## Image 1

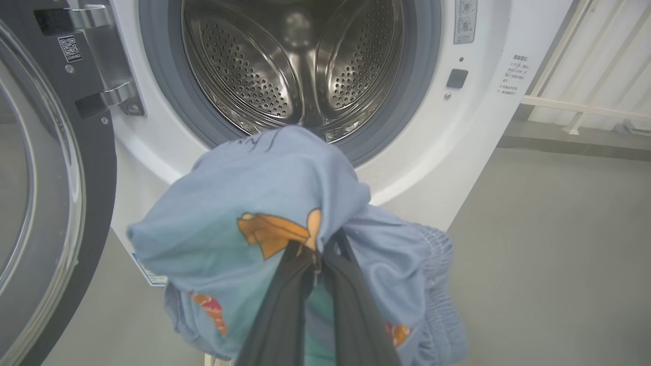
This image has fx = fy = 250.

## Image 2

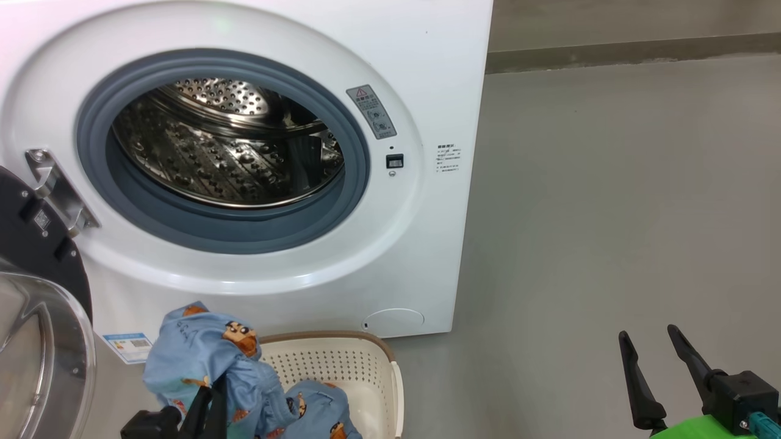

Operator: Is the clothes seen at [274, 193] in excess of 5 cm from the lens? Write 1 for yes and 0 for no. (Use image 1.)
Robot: 1
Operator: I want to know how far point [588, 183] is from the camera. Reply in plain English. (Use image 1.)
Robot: 108.5 cm from the camera.
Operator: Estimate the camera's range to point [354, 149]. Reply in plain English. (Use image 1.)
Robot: Roughly 36.6 cm from the viewpoint.
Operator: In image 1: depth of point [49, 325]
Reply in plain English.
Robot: Roughly 21.8 cm from the viewpoint.
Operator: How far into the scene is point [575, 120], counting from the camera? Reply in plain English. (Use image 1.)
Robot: 134.6 cm, roughly.
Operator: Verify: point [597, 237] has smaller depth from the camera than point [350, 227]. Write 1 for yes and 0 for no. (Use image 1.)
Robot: 0
